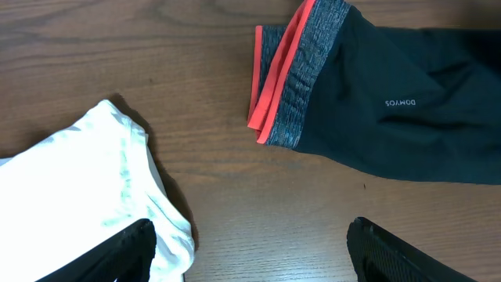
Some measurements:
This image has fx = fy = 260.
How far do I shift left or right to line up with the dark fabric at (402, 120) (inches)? 7.3 in to the right
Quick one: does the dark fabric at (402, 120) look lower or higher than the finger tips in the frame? higher
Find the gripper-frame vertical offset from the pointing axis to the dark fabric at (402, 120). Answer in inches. 1.7 in down
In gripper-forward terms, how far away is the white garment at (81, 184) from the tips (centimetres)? roughly 16.0 cm
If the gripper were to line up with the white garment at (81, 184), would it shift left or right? left
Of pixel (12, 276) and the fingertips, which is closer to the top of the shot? the fingertips
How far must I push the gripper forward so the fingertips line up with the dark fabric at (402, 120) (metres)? roughly 0.222 m
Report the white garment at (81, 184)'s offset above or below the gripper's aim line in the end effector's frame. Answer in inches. 3.7 in down
